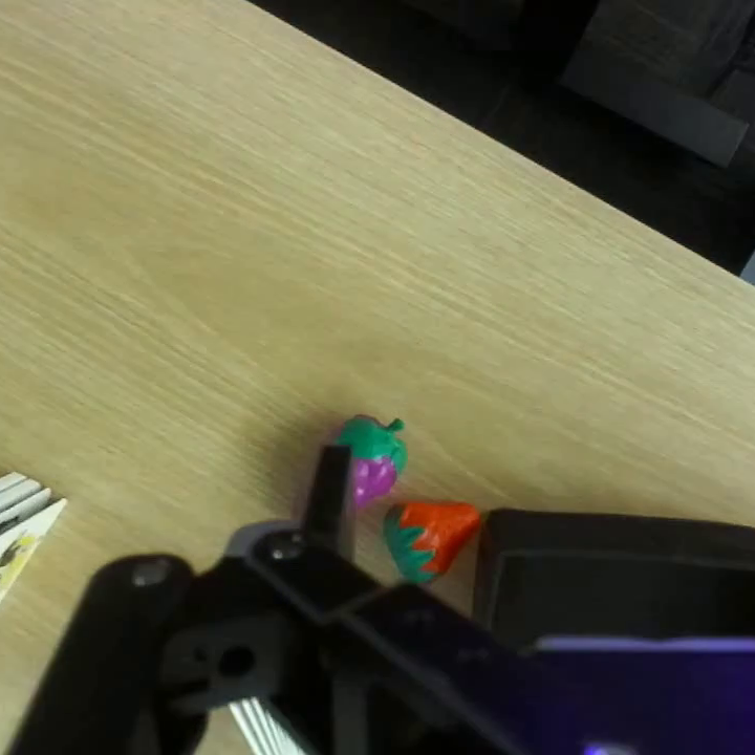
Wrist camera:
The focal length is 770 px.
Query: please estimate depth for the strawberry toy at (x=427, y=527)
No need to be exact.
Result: about 39 centimeters
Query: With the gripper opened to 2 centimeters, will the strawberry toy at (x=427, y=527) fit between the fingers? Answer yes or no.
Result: no
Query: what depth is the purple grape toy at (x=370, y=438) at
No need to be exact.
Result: about 38 centimeters
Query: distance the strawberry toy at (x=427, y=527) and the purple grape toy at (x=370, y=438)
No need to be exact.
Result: about 5 centimeters
